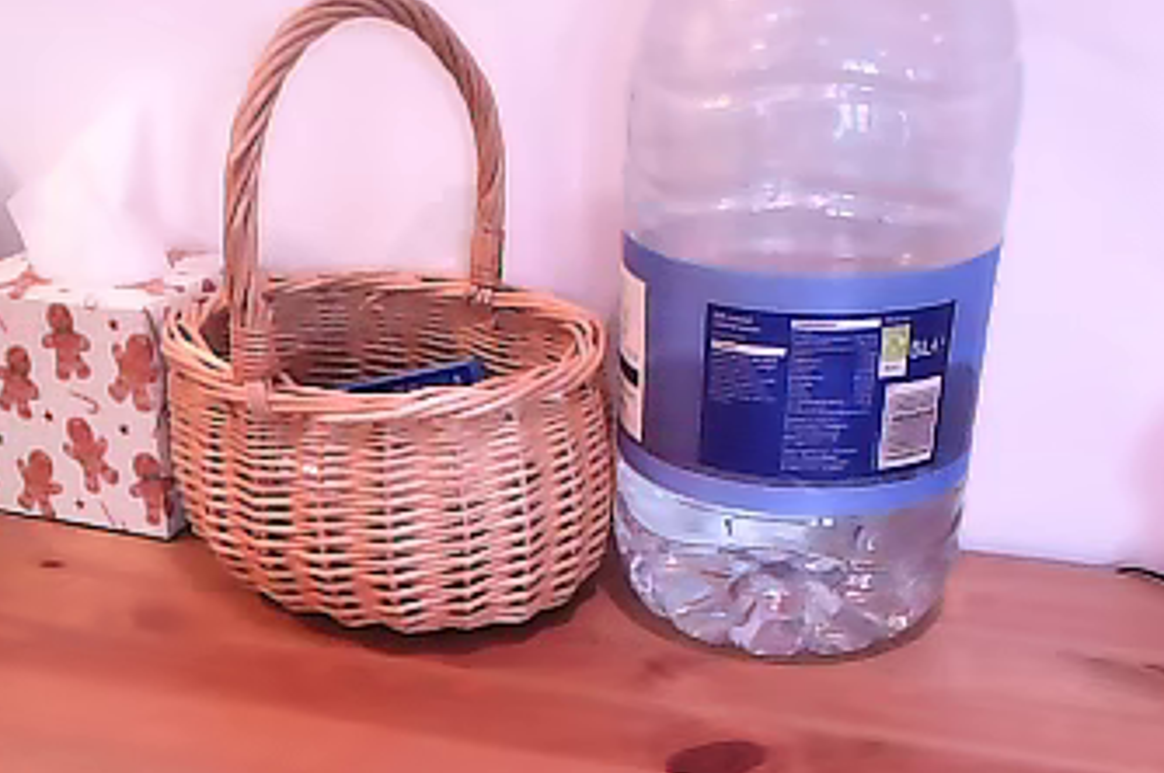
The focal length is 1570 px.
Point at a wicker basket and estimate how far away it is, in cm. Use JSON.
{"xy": [388, 436], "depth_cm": 64.4}
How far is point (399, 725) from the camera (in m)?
0.647
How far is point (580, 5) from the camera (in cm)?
71.0
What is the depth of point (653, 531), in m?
0.691
